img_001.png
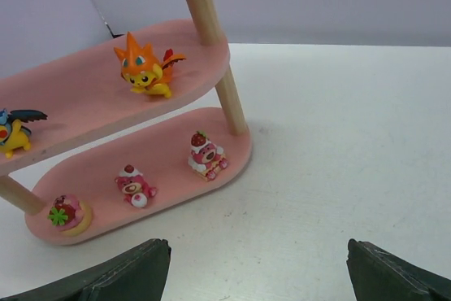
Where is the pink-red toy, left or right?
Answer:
Left
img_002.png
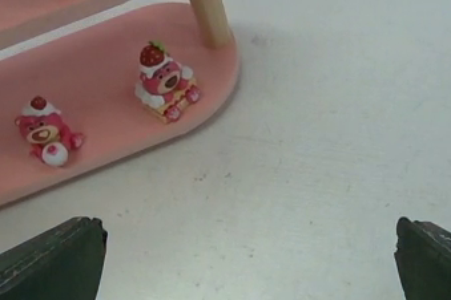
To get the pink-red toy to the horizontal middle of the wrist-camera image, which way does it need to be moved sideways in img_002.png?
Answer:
Right
